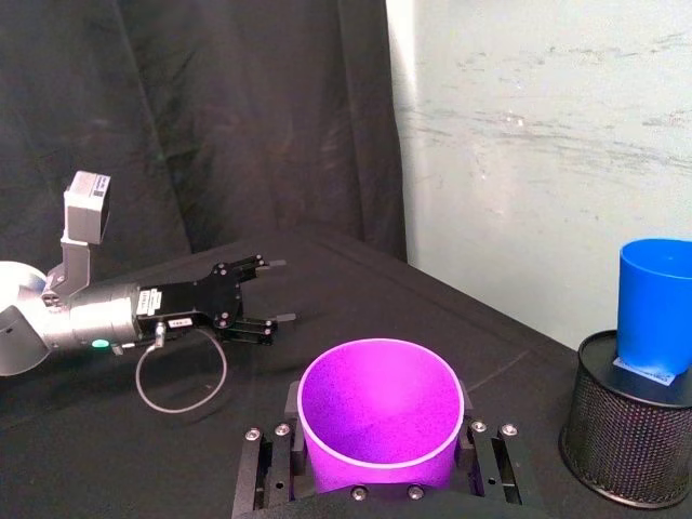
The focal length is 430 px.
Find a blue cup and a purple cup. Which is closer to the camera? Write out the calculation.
Blue cup: pixel (654, 307), depth ~ 27.0 cm
Purple cup: pixel (381, 400), depth ~ 16.7 cm
Compare the depths: 16.7 < 27.0
Answer: purple cup
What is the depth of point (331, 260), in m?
0.753
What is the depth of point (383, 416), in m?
0.168
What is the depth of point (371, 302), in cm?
60.8
